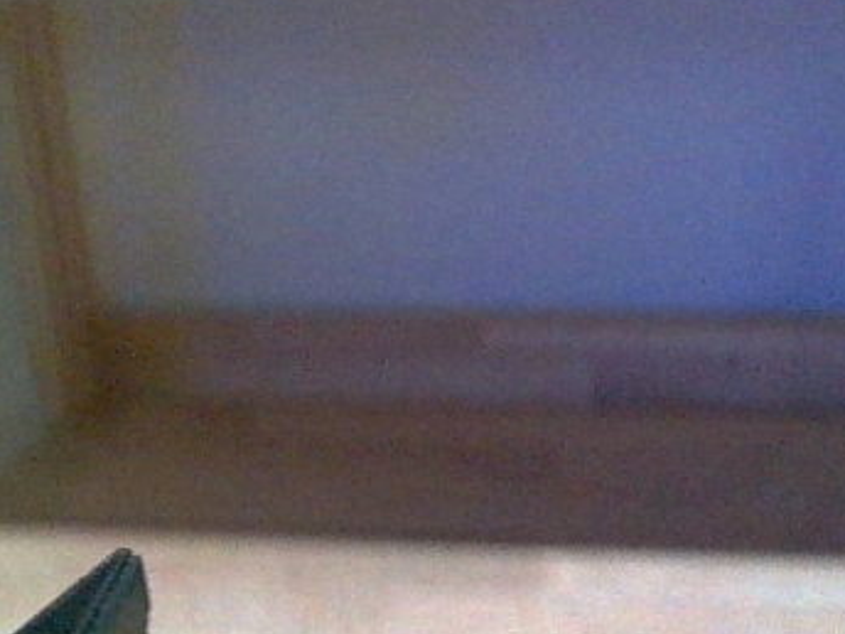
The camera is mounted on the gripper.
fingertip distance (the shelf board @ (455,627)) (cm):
33.1
